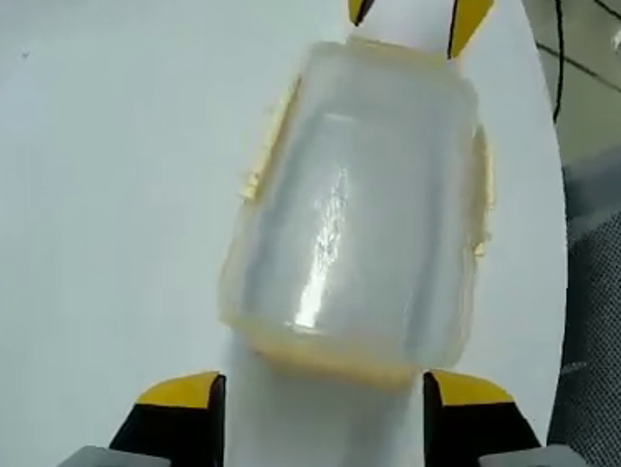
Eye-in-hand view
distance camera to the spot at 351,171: 24.3 centimeters
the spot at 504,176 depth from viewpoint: 24.4 centimeters
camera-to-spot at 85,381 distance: 18.8 centimeters
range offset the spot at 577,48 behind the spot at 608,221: 124.3 centimeters
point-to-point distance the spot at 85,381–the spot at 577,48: 250.4 centimeters
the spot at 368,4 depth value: 18.8 centimeters
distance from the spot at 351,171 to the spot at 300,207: 4.5 centimeters
